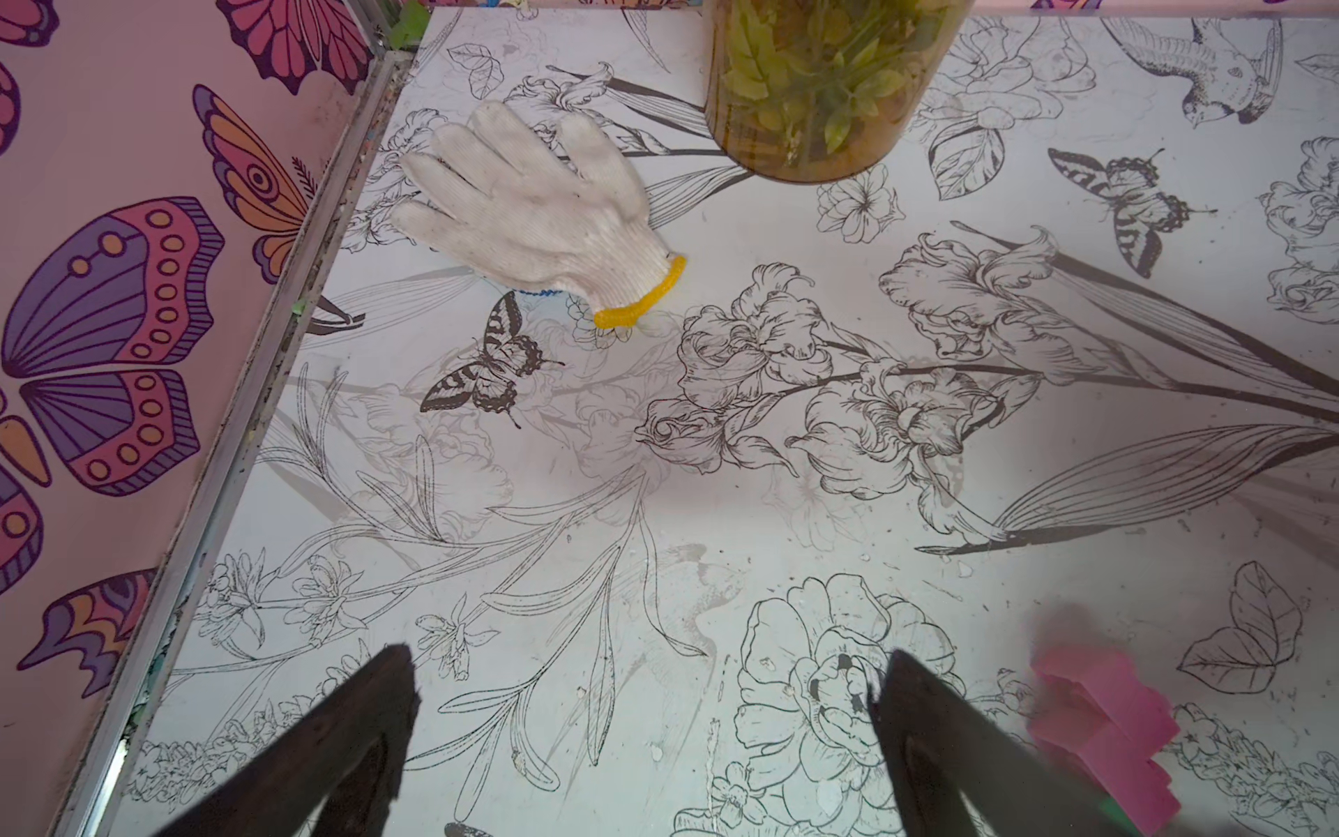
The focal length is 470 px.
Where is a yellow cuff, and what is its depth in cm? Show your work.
Pixel: (611, 318)
Opposite edges: (601, 328), (684, 269)
Apparent span = sqrt((684 - 601)**2 + (328 - 269)**2) = 102 px
Actual span ~ 6.5 cm
Depth = focal length * actual span / apparent span = 470 * 6.5 / 102 = 30.0 cm
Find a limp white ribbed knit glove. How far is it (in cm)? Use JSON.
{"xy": [546, 228], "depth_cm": 31.4}
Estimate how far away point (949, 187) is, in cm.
30.9
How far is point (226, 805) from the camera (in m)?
0.061
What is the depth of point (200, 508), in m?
0.318
